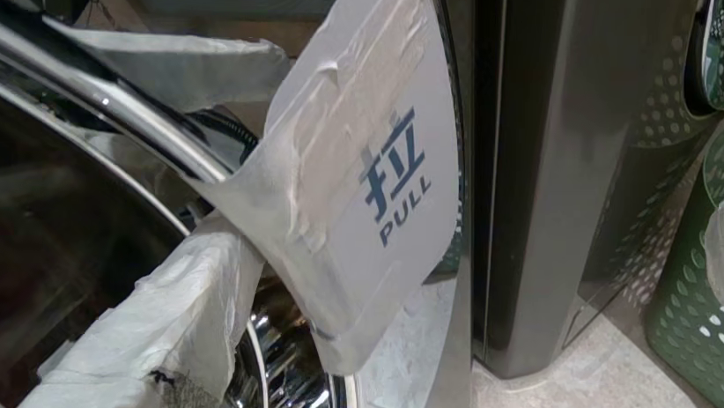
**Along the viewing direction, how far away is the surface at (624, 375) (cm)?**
I'd say 65.5 cm.

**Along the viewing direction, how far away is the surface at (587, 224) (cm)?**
I'd say 42.4 cm.

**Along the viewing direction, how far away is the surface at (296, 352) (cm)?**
I'd say 27.4 cm.

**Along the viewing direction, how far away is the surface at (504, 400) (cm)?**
I'd say 66.4 cm.

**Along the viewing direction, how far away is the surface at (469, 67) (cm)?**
I'd say 25.9 cm.

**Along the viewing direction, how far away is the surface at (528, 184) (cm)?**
I'd say 32.3 cm.

